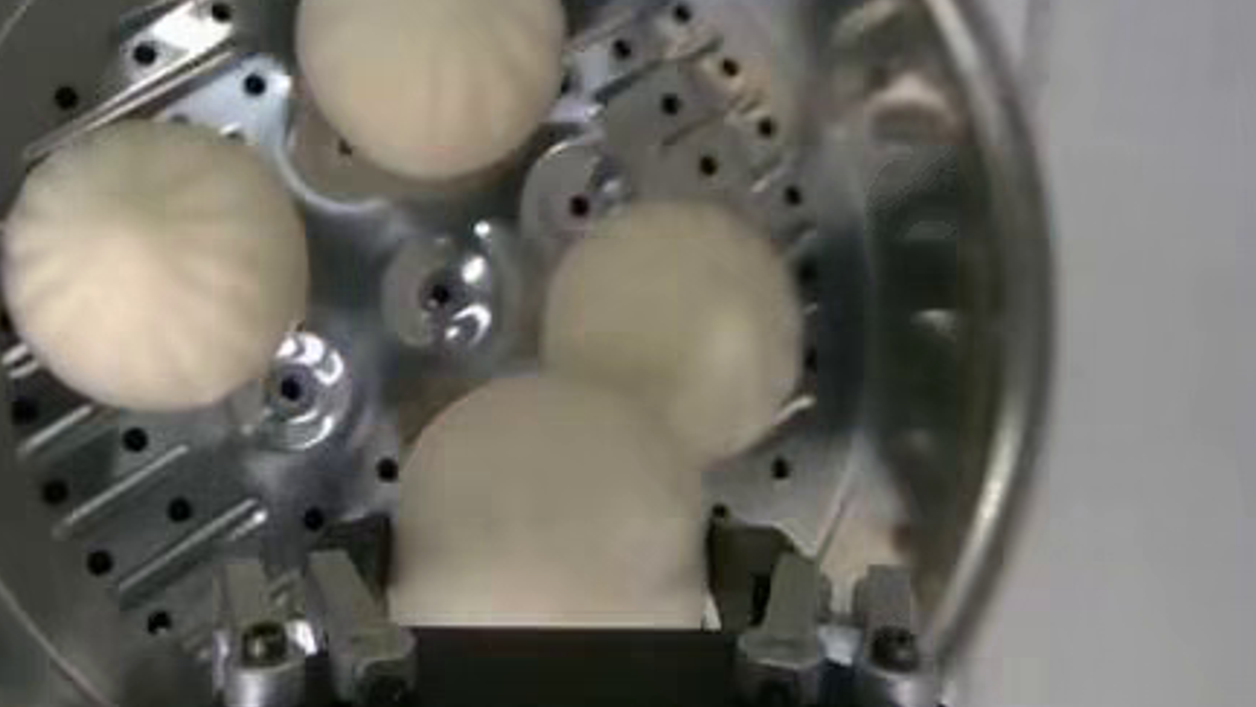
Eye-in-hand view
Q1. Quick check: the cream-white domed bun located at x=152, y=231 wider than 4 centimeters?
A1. Yes.

